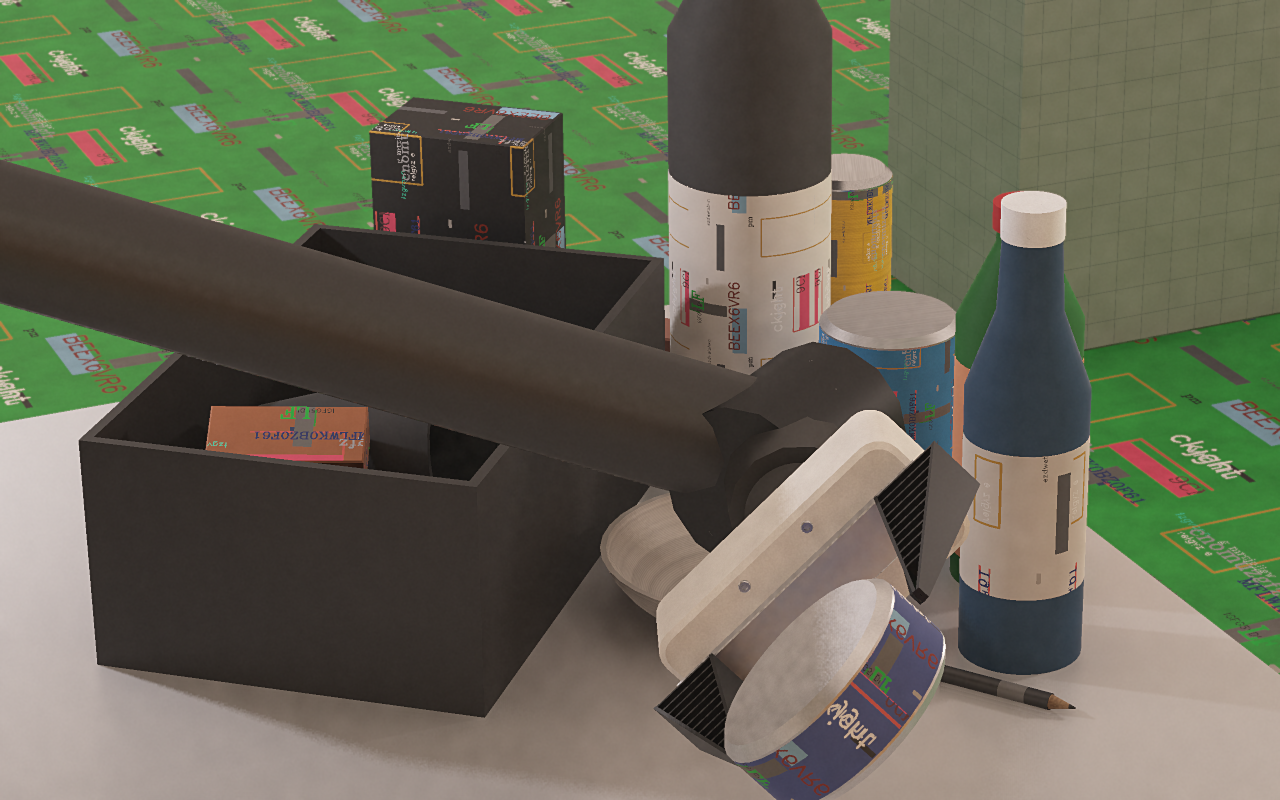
Quick one: the can located at (835, 692) or the pen located at (1003, 689), which is farther out from the camera?
Answer:
I think the pen.
What's the depth of the bottle located at (1026, 458) in this frame?
Answer:
Roughly 166 centimeters from the viewpoint.
whats closer to the camera the surface at (894, 262) or the surface at (905, 376)
Answer:
The surface at (905, 376), I think.
